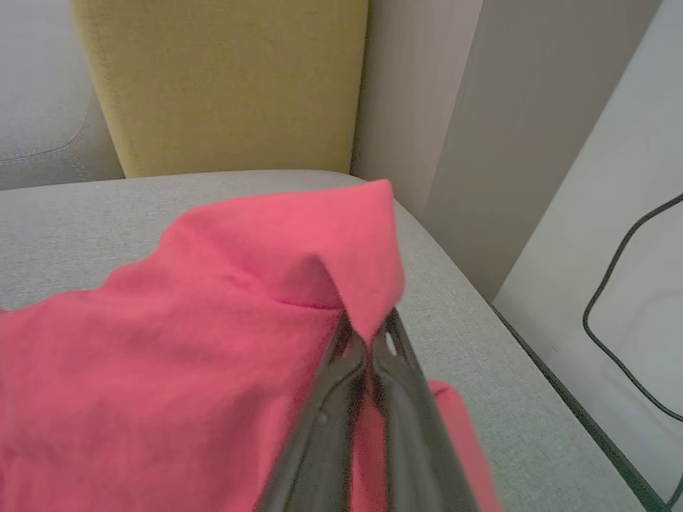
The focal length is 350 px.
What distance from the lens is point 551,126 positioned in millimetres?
392

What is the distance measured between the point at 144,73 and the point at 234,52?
0.299 feet

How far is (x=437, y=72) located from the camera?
1.165 ft

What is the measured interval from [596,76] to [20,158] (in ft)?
2.161

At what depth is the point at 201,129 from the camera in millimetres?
420

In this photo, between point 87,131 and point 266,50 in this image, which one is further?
point 87,131

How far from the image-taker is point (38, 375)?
0.140 m

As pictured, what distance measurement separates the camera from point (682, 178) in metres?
0.328

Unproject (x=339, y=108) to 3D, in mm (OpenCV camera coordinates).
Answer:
(-2, -189, 467)

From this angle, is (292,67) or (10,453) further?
(292,67)

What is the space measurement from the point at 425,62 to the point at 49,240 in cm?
36.4

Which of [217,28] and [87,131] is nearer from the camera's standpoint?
[217,28]

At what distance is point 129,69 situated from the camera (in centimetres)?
37.0

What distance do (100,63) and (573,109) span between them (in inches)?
19.82

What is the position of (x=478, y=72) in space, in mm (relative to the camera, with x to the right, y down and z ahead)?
(127, -170, 329)

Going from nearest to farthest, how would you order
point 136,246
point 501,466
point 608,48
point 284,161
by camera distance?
point 501,466 < point 136,246 < point 608,48 < point 284,161

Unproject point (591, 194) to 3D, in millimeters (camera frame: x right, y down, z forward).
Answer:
(314, -78, 422)

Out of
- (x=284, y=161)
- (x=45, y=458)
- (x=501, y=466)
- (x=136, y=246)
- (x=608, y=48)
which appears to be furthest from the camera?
(x=284, y=161)

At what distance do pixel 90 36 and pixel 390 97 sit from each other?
310 millimetres

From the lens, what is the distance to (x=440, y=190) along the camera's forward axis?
40.2 centimetres

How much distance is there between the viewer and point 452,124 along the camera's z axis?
1.159 ft

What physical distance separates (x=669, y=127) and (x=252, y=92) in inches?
17.46

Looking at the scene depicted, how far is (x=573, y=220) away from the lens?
0.450 meters
